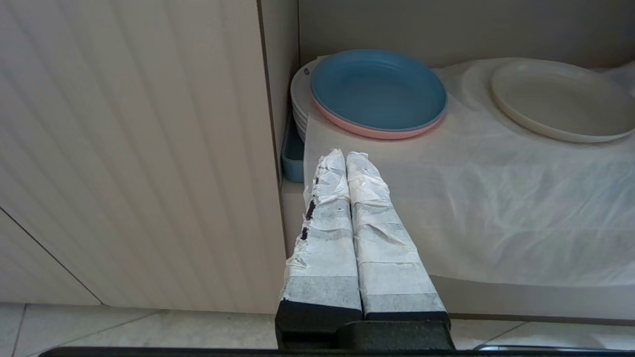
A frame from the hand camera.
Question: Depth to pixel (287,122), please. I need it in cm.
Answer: I'd say 43.5cm.

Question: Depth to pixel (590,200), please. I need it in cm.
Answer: I'd say 41.1cm.

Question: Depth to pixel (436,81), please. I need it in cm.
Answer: I'd say 46.9cm.

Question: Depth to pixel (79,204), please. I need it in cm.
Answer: I'd say 42.2cm.

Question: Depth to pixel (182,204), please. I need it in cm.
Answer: I'd say 40.9cm.

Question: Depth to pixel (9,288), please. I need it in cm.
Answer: I'd say 63.7cm.

